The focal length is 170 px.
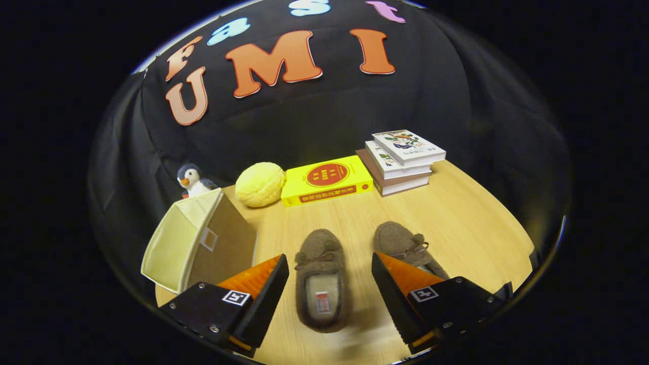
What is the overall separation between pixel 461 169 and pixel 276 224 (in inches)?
39.46

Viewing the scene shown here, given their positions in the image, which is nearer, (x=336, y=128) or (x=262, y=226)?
(x=262, y=226)

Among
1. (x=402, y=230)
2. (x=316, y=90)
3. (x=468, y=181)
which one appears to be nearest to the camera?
(x=402, y=230)

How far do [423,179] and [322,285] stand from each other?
0.40 metres

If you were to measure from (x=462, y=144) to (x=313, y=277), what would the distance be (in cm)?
96.8

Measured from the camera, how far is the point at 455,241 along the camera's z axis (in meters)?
0.25

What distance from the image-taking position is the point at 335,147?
686 millimetres

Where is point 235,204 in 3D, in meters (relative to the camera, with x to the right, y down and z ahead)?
(-0.328, 0.062, 0.517)

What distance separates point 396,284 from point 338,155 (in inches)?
26.38

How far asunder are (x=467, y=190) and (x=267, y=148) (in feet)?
2.49

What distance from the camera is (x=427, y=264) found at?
0.602 feet

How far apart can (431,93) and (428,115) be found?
137mm

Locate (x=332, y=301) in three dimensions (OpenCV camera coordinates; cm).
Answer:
(0.5, 18.8, 18.9)

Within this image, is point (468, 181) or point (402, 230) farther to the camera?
point (468, 181)

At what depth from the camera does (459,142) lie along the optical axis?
2.148 feet

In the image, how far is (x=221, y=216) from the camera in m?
0.27

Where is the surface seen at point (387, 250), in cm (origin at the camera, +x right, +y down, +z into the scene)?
(8.9, 10.9, 23.0)

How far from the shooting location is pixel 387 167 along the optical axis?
0.42 meters

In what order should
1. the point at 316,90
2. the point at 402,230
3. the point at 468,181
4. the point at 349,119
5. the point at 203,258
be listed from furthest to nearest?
the point at 349,119 > the point at 316,90 > the point at 468,181 > the point at 402,230 > the point at 203,258

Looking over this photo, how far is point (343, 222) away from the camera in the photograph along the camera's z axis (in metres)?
0.38

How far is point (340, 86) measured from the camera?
525 millimetres

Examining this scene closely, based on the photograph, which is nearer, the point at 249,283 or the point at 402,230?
the point at 249,283

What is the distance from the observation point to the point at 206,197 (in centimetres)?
29.1
